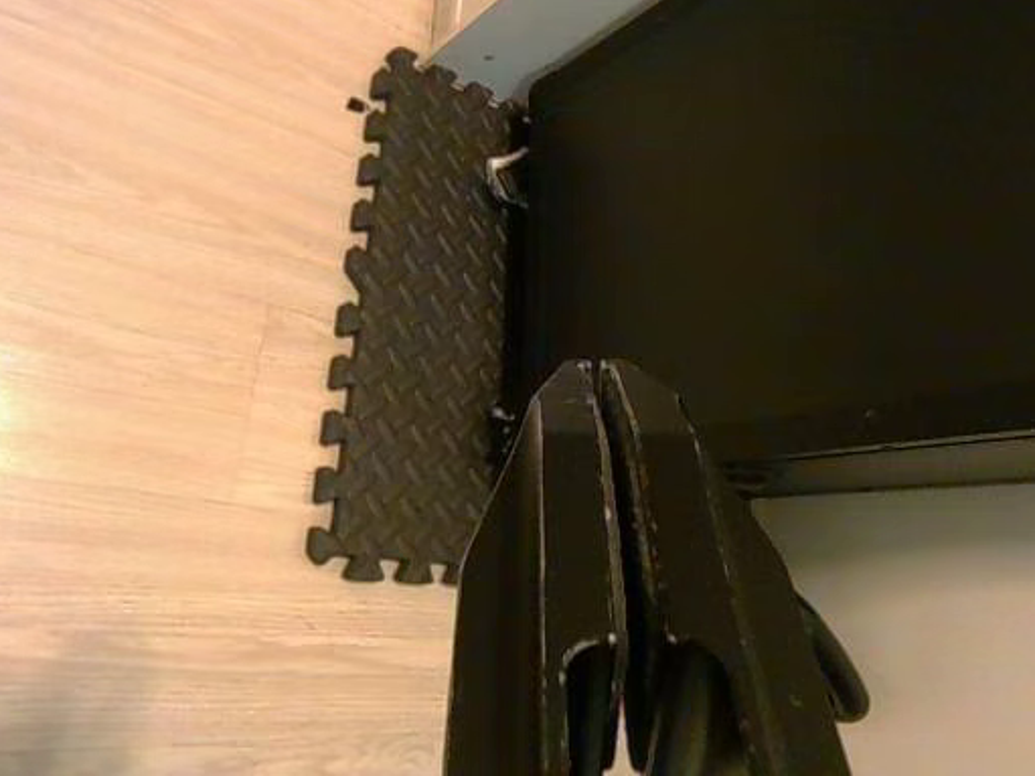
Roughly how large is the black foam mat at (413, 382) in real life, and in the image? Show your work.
Real size ≈ 56.4 cm
Opposite edges: (392, 577), (447, 71)
Apparent size = √((447 − 392)² + (577 − 71)²) = 509 px
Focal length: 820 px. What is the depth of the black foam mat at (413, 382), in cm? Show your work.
Depth = focal length × real size ÷ apparent size = 820 × 56.4 ÷ 509 = 90.9 cm
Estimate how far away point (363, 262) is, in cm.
84.3
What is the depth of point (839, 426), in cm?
59.3
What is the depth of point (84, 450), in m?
0.660
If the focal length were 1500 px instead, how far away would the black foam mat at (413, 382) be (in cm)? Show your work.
Depth = focal length × real size ÷ apparent size = 1500 × 56.4 ÷ 509 = 166.2 cm
